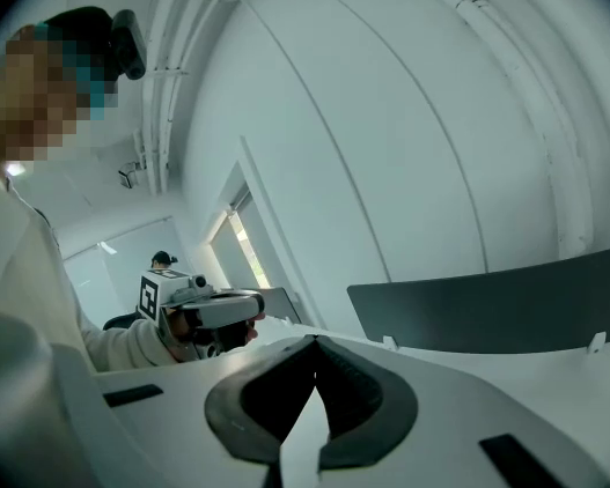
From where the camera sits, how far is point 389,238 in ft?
1.664

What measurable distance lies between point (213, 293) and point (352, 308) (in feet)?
2.028

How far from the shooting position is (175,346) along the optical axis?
0.626 ft

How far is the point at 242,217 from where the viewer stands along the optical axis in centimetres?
154.9

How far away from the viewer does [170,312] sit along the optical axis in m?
0.197

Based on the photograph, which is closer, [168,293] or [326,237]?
[168,293]

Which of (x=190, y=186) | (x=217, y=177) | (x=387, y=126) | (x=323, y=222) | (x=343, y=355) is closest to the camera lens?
(x=343, y=355)

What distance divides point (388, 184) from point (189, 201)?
2.703 m

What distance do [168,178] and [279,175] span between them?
272.5cm

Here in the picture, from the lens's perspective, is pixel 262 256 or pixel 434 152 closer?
pixel 434 152

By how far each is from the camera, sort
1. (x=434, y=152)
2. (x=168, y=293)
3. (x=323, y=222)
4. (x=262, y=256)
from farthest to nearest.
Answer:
(x=262, y=256) → (x=323, y=222) → (x=434, y=152) → (x=168, y=293)

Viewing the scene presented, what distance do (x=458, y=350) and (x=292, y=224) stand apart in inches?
30.56

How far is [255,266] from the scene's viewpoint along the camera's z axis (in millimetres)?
1678

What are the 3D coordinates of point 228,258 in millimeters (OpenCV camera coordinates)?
(-976, 180, 2147)

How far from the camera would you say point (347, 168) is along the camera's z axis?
52.7cm

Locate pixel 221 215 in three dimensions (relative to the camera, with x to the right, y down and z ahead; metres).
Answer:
(-0.867, -0.297, 1.735)

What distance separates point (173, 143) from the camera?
1885mm

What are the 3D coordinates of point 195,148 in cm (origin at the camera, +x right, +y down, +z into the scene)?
(-109.1, -94.5, 147.7)

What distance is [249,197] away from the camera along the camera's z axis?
4.382ft

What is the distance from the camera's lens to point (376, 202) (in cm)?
49.9

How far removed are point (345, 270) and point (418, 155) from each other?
1.541 ft

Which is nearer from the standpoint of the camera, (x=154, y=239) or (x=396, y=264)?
(x=396, y=264)

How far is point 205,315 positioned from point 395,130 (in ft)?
1.852
